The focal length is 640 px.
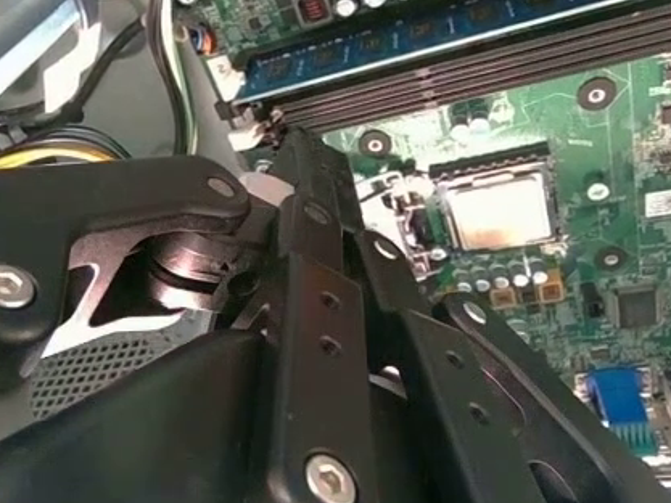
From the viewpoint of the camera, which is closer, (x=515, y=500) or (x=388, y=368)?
(x=515, y=500)

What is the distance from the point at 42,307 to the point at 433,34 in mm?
142

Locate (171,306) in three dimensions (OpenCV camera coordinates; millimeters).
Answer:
(-29, 10, 112)

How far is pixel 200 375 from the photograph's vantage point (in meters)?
0.079

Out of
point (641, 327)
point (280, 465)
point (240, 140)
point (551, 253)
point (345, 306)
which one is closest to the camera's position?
point (280, 465)

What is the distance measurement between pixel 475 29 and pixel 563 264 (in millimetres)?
124

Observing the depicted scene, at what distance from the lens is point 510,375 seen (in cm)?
11.5

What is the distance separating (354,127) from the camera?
9.12 inches

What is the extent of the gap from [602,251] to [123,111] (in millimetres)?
197

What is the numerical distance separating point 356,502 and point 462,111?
180mm

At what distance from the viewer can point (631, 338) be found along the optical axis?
0.961 ft

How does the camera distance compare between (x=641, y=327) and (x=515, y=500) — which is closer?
(x=515, y=500)

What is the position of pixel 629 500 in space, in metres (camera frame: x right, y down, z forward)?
(0.040, 0.034, 0.095)

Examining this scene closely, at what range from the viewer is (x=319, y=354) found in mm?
84

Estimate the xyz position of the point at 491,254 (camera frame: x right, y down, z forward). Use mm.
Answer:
(62, 1, 265)

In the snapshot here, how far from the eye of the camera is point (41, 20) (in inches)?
5.09

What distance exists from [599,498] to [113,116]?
8.47 inches

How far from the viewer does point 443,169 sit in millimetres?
240

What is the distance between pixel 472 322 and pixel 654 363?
0.215 m

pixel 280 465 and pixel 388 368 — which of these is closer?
pixel 280 465

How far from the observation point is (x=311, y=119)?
225 millimetres

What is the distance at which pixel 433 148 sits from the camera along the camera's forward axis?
23.7 cm

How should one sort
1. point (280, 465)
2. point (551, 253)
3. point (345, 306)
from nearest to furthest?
1. point (280, 465)
2. point (345, 306)
3. point (551, 253)
